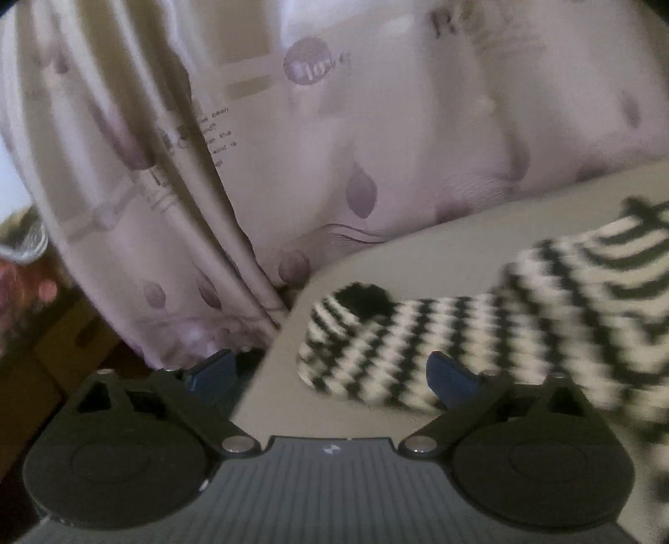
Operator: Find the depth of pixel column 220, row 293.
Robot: about 593 mm
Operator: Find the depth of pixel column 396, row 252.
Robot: about 474 mm
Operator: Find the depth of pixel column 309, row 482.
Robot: about 50 mm
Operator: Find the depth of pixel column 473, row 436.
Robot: about 59 mm
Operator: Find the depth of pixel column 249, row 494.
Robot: about 45 mm
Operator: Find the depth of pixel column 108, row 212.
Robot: about 602 mm
